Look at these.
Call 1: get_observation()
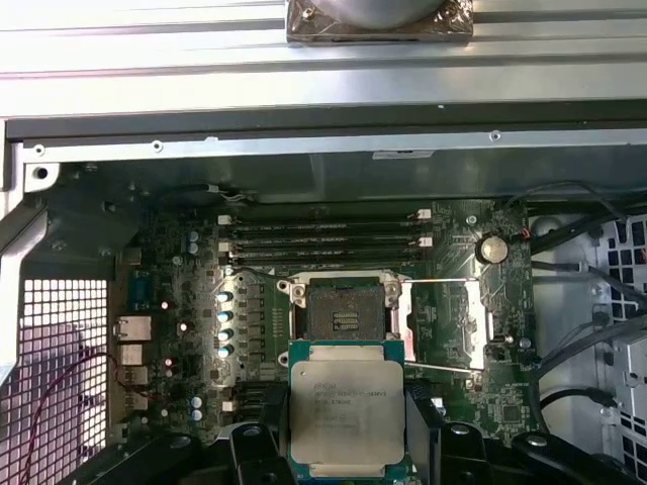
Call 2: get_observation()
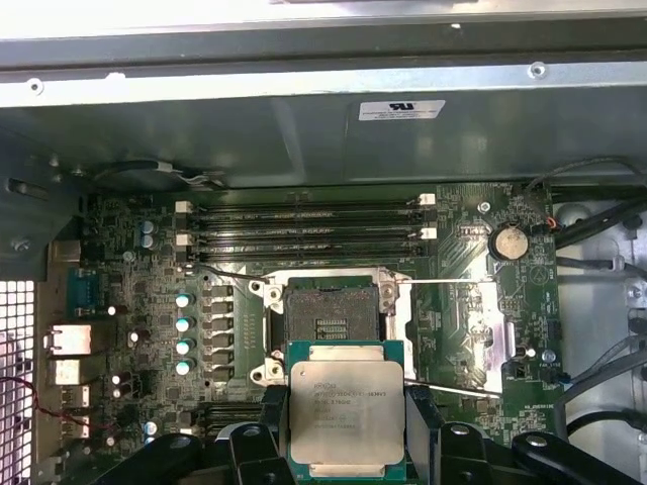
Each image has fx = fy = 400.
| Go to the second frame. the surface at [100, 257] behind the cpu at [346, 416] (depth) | 102 mm |
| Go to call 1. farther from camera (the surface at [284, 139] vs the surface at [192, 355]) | The surface at [192, 355] |
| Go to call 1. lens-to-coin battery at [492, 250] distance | 299 mm |
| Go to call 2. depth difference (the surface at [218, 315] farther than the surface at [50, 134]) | 95 mm |
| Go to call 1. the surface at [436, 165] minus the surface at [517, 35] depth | -112 mm |
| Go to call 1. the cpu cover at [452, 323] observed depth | 301 mm |
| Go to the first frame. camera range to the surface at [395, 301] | 299 mm |
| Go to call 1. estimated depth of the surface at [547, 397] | 301 mm |
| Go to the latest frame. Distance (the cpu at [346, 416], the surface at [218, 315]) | 126 mm |
